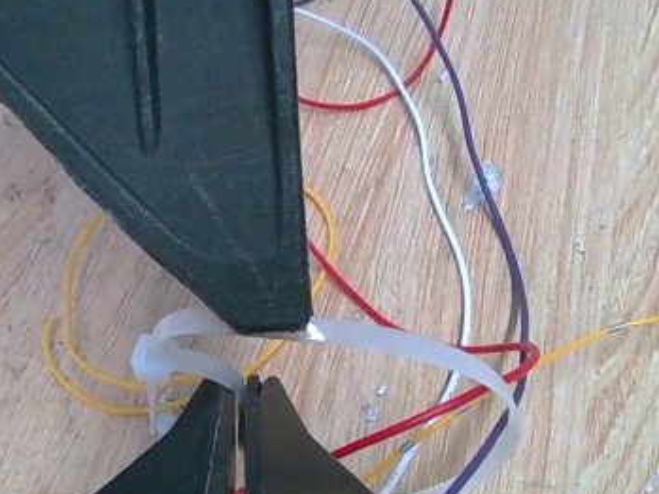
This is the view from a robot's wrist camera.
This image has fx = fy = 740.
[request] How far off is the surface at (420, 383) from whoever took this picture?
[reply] The surface at (420, 383) sits 19.8cm from the camera.
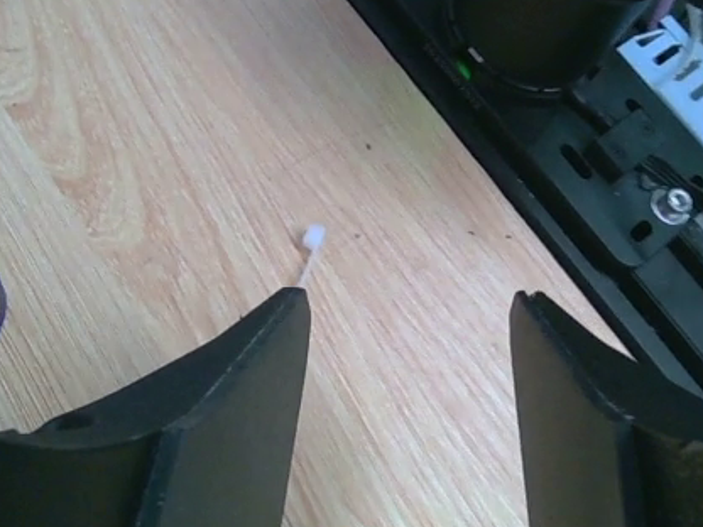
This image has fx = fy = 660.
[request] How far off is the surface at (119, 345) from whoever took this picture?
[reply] The surface at (119, 345) sits 20.2cm from the camera.
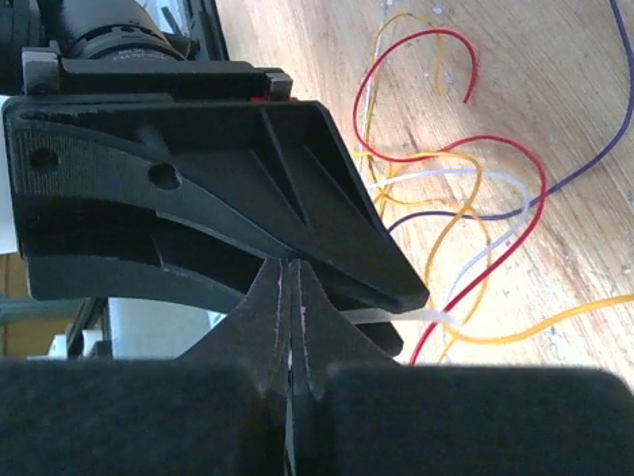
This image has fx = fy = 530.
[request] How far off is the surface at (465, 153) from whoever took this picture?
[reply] The surface at (465, 153) sits 25.6cm from the camera.
